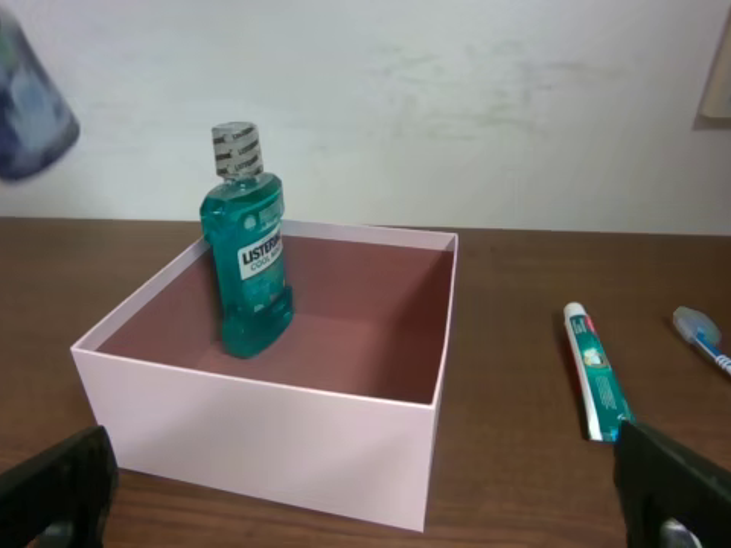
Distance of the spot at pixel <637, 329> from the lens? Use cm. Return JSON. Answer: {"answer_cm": 43.6}
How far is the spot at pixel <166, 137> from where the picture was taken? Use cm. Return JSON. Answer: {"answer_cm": 59.8}
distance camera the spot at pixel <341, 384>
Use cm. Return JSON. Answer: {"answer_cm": 37.0}
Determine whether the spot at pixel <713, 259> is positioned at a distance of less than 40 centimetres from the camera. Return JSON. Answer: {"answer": false}
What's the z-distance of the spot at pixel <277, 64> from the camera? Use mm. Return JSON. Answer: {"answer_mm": 548}
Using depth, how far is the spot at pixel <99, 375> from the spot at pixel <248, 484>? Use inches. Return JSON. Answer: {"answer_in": 4.0}
